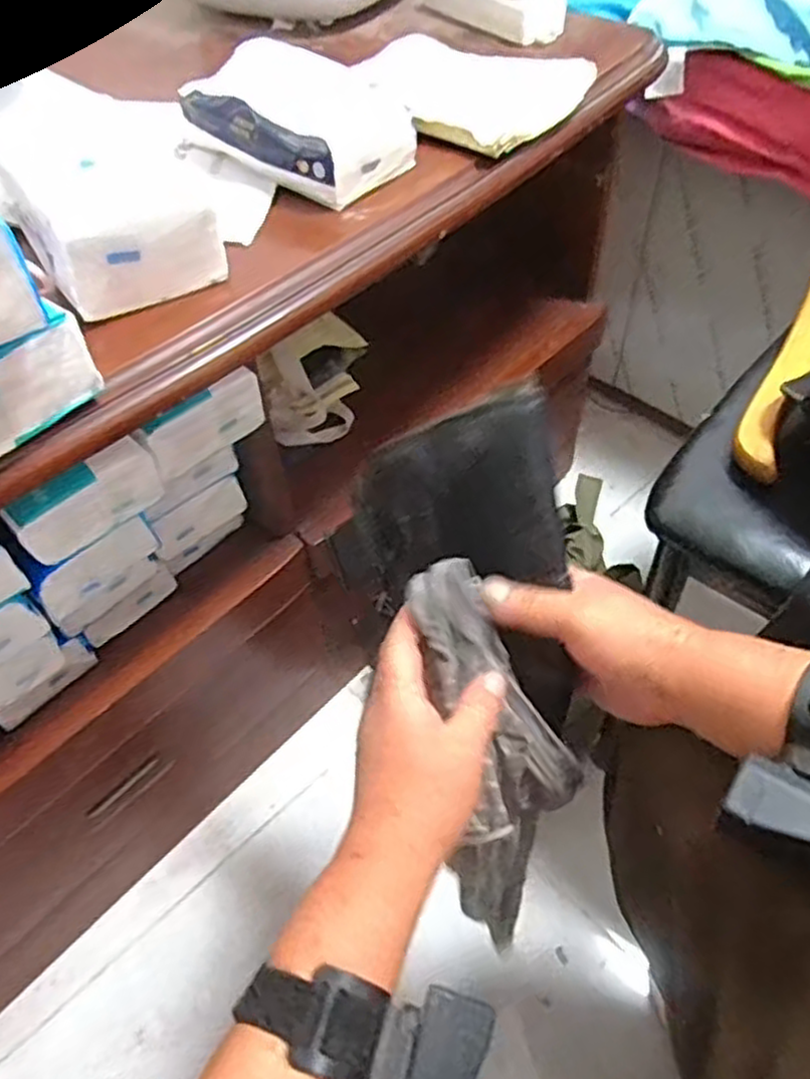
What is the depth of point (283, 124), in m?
0.497
